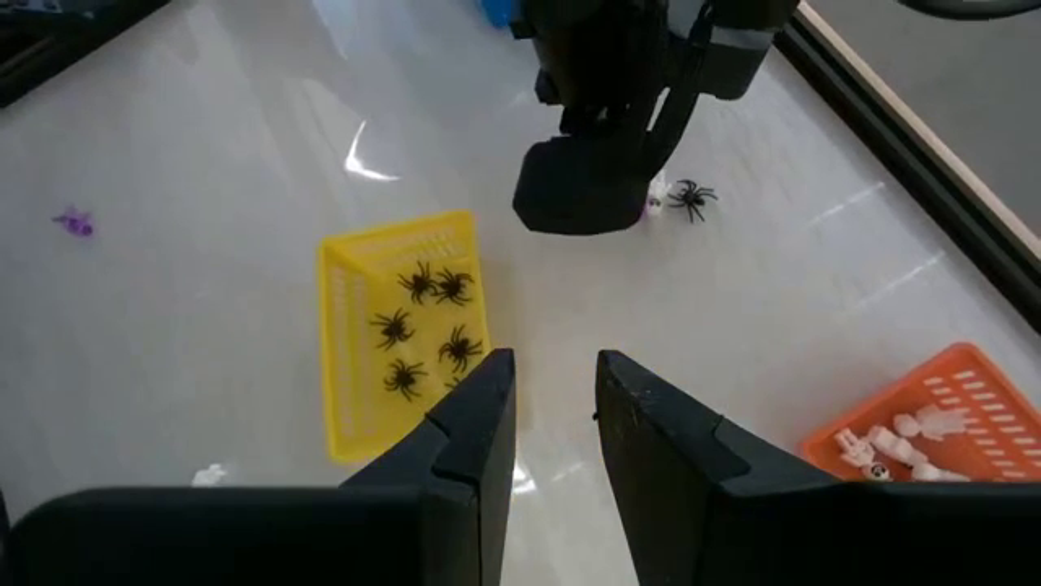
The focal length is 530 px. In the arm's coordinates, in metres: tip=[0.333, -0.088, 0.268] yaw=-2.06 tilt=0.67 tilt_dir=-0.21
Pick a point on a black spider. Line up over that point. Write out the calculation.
Black spider: pixel (692, 196)
Where the gripper would land: (616, 425)
Error right in the image ~ 0.062 m
Error up in the image ~ 0.161 m
Image right, in the arm's axes = (cos(yaw), sin(yaw)) = (cos(-2.06), sin(-2.06)) = (-0.470, -0.883)
Image up, in the arm's axes = (-sin(yaw), cos(yaw)) = (0.883, -0.470)
Move = error right * image right + error up * image up = 0.062 * (-0.470, -0.883) + 0.161 * (0.883, -0.470) = (0.113, -0.130) m
New position = tip + move = (0.333, -0.088) + (0.113, -0.130) = (0.446, -0.218) m
Distance to move = sqrt(0.113**2 + (-0.130)**2) = 0.172 m
Lined up to begin with (within 0.02 m)? 0.172 >= 0.02, so no
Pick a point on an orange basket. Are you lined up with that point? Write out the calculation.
Orange basket: pixel (960, 383)
Where the gripper would land: (616, 425)
Error right in the image ~ 0.199 m
Error up in the image ~ 0.022 m
Image right, in the arm's axes = (cos(yaw), sin(yaw)) = (cos(-2.06), sin(-2.06)) = (-0.470, -0.883)
Image up, in the arm's axes = (-sin(yaw), cos(yaw)) = (0.883, -0.470)
Move = error right * image right + error up * image up = 0.199 * (-0.470, -0.883) + 0.022 * (0.883, -0.470) = (-0.074, -0.186) m
New position = tip + move = (0.333, -0.088) + (-0.074, -0.186) = (0.259, -0.274) m
Distance to move = sqrt((-0.074)**2 + (-0.186)**2) = 0.200 m
Lined up (within 0.02 m)? 0.200 >= 0.02, so no
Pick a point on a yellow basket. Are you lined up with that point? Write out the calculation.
Yellow basket: pixel (366, 259)
Where the gripper would land: (616, 425)
Error right in the image ~ -0.173 m
Error up in the image ~ 0.117 m
Image right, in the arm's axes = (cos(yaw), sin(yaw)) = (cos(-2.06), sin(-2.06)) = (-0.470, -0.883)
Image up, in the arm's axes = (-sin(yaw), cos(yaw)) = (0.883, -0.470)
Move = error right * image right + error up * image up = -0.173 * (-0.470, -0.883) + 0.117 * (0.883, -0.470) = (0.185, 0.098) m
New position = tip + move = (0.333, -0.088) + (0.185, 0.098) = (0.518, 0.010) m
Distance to move = sqrt(0.185**2 + 0.098**2) = 0.209 m
Lined up (within 0.02 m)? 0.209 >= 0.02, so no
